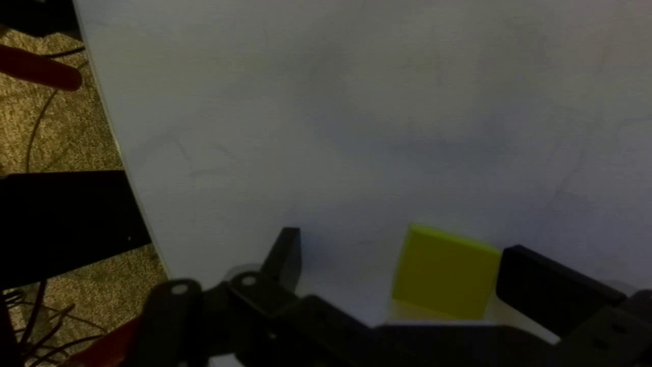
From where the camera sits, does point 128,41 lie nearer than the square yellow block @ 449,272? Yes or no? no
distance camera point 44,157 999 millimetres
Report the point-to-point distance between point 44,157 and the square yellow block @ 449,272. 1181 millimetres
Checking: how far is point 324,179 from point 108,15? 117 millimetres
